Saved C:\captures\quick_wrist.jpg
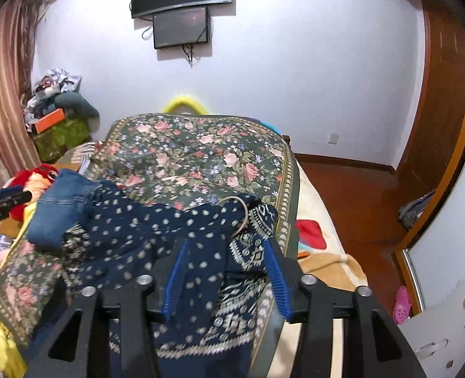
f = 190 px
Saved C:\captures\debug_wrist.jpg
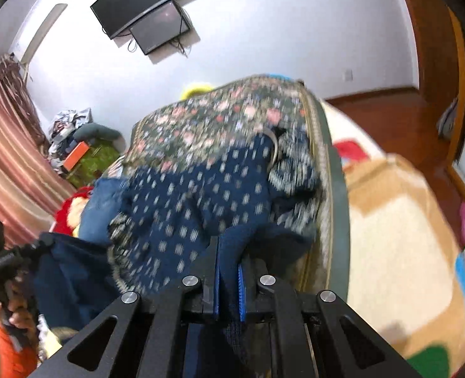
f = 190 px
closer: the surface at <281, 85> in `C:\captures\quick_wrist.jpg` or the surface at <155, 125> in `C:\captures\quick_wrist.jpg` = surface at <155, 125> in `C:\captures\quick_wrist.jpg`
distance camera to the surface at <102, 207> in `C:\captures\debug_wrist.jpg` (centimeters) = 46.0
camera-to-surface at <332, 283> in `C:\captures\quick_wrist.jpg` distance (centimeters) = 29.1
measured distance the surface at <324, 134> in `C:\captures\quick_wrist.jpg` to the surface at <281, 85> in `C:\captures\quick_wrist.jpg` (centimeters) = 56.4
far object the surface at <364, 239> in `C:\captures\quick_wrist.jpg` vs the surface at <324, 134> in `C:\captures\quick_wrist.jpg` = surface at <324, 134> in `C:\captures\quick_wrist.jpg`
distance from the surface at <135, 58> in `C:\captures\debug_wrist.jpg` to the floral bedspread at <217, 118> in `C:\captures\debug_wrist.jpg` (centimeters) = 120.8
